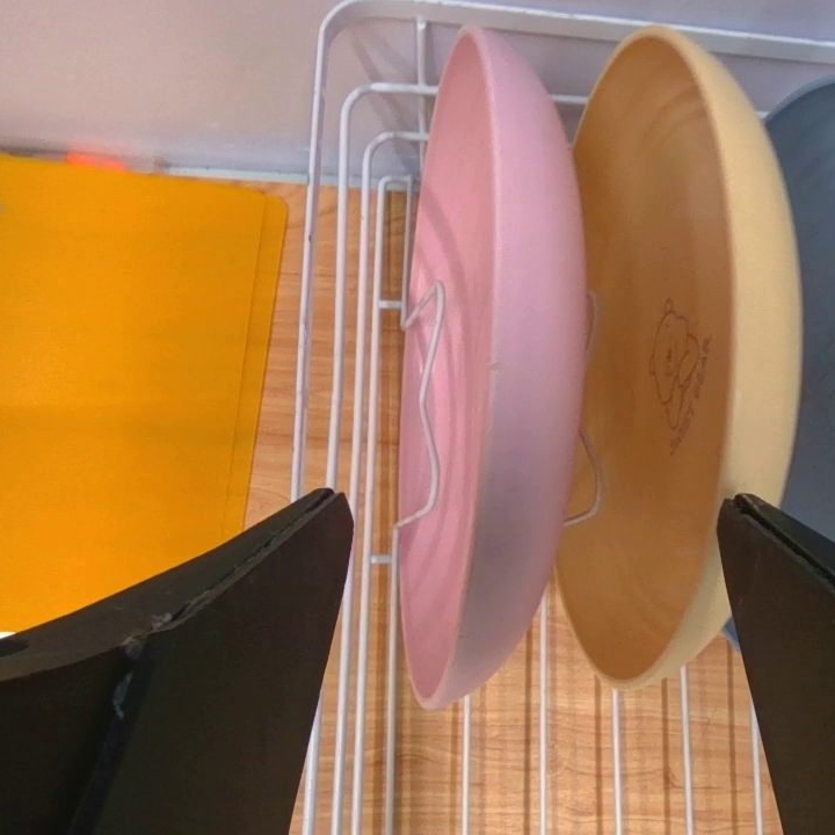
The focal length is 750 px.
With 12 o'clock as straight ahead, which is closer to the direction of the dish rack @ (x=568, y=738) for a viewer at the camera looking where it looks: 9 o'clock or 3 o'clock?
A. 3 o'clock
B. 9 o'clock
A
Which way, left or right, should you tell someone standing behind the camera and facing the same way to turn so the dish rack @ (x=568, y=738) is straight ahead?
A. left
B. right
B
